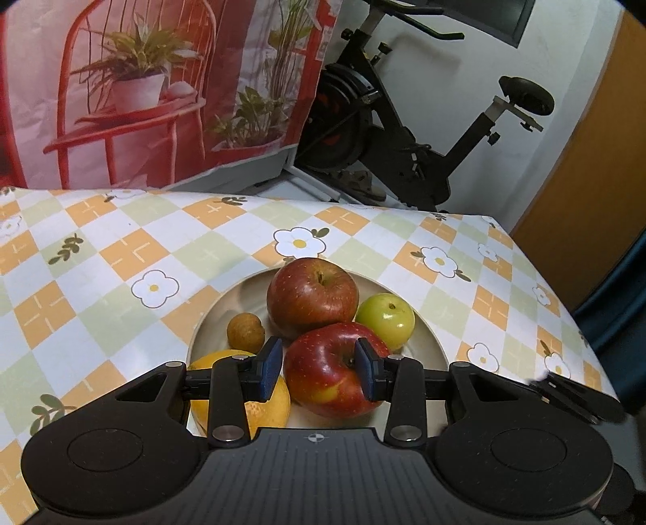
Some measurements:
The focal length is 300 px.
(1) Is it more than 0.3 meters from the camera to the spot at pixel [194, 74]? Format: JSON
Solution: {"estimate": true}
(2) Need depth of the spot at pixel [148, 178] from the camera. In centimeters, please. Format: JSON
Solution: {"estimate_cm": 70.6}
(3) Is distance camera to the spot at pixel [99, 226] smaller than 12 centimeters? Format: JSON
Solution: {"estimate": false}
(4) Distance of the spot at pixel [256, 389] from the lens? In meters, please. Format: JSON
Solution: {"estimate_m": 0.100}
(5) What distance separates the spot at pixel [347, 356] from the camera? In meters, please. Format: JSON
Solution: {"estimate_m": 0.164}
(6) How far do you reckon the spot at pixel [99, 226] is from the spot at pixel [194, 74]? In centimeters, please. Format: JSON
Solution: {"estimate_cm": 58.4}
